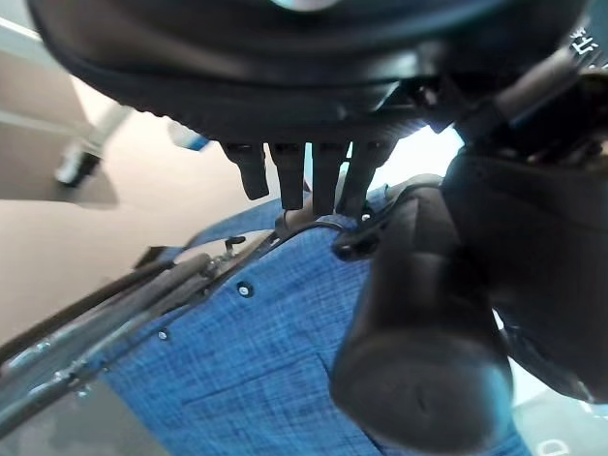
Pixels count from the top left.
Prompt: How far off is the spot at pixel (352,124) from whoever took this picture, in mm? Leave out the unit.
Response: 74

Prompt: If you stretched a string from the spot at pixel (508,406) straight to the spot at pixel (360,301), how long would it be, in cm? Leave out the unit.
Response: 3.4

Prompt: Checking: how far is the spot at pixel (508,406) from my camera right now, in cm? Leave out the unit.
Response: 5.1

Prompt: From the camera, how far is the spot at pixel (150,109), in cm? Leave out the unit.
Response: 6.7

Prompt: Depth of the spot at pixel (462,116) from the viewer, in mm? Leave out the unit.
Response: 55

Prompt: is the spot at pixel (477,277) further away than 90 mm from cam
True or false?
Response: False.

